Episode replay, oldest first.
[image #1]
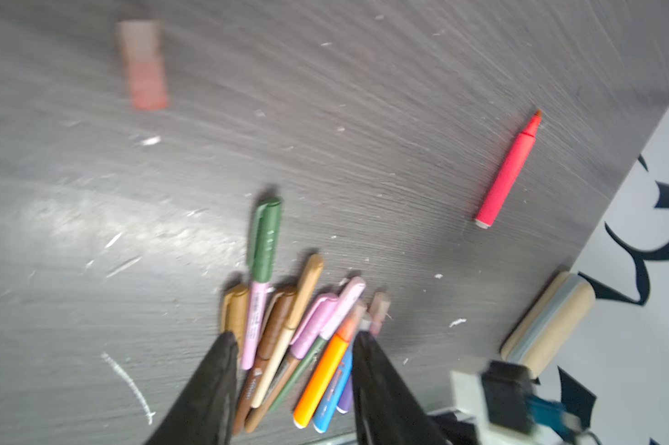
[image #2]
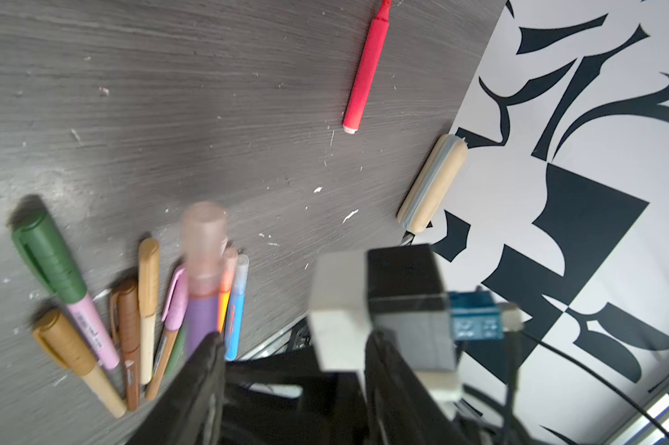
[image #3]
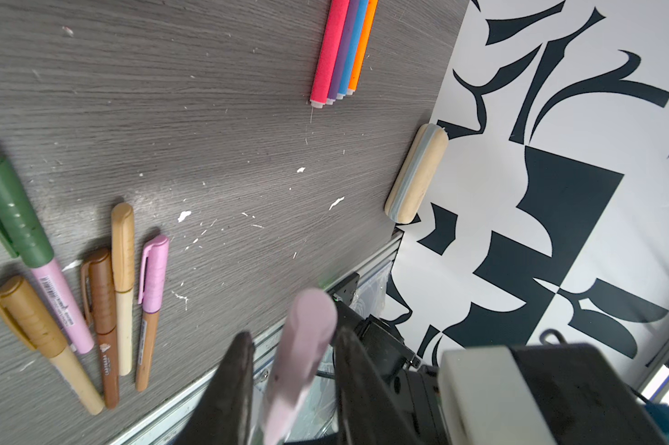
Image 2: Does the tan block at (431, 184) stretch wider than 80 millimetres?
No

